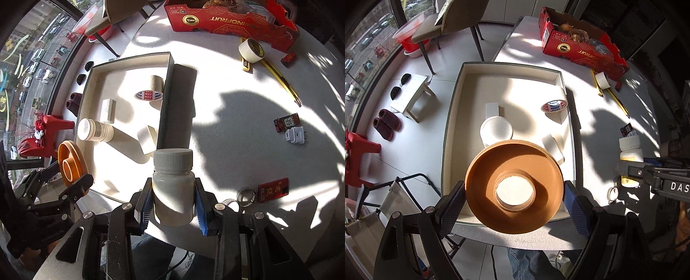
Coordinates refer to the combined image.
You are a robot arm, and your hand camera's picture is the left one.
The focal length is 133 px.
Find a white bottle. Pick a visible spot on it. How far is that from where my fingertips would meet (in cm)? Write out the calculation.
Where the fingertips would meet: at (174, 183), depth ≈ 12.9 cm
White bottle: at (173, 193), depth ≈ 9.3 cm
Forward = object depth − fingertip depth = 9.3 − 12.9 = -3.6 cm
Right of the fingertips ≈ -0.1 cm
Down from the fingertips ≈ -0.3 cm
Distance = √(forward² + right² + down²) = √((-3.6)² + (-0.1)² + (-0.3)²) = 3.6 cm
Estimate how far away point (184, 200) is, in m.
0.095
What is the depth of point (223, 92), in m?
0.214
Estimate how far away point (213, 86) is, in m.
0.218
